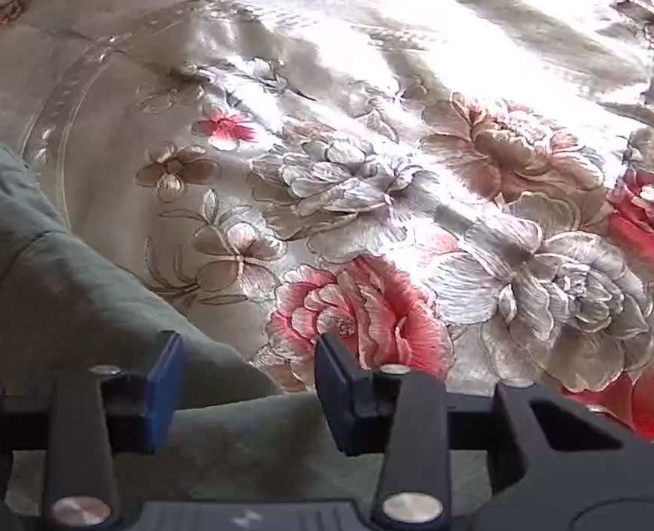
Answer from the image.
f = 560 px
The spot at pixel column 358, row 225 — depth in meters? Looks like 0.273 m.
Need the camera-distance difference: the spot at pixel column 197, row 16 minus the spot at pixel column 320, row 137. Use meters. By about 0.073 m.
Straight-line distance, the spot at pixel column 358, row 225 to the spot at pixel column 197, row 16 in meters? Just about 0.231 m.
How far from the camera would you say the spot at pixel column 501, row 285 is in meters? It's about 0.258 m away.
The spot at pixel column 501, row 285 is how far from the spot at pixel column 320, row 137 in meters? About 0.131 m apart.
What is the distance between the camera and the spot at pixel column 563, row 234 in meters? Somewhere near 0.279 m.
